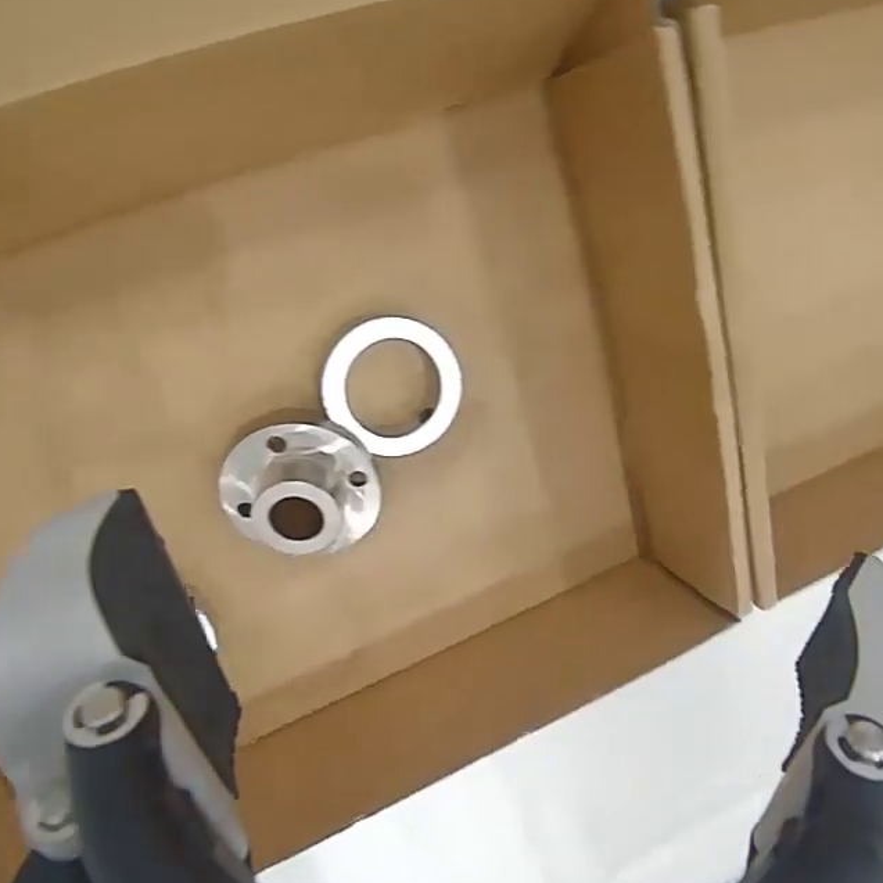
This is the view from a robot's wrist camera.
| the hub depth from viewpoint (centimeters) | 21.9 |
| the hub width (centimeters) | 5.5 |
